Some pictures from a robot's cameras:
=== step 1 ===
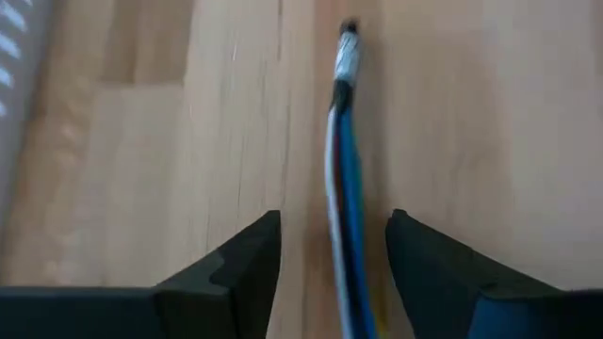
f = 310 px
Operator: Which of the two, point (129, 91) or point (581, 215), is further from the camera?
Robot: Point (129, 91)
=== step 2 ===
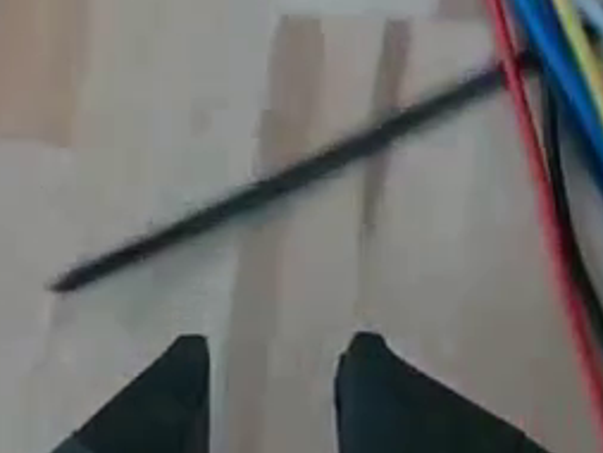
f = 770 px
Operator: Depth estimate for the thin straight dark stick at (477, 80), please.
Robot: 6.1 inches
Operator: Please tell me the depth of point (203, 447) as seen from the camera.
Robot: 3.4 inches
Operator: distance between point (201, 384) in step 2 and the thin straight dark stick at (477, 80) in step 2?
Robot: 3.7 inches
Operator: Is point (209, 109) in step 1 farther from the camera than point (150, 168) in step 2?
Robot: No
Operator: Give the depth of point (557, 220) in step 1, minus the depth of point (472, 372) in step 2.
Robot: -2.0 inches
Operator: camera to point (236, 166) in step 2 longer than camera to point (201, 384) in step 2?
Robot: Yes
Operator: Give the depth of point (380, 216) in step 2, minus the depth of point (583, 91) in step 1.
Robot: 2.0 inches
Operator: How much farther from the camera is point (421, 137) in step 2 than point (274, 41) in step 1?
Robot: 1.2 inches
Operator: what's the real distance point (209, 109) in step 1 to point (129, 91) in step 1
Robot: 1.6 inches
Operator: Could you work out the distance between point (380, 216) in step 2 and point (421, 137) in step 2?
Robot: 0.7 inches
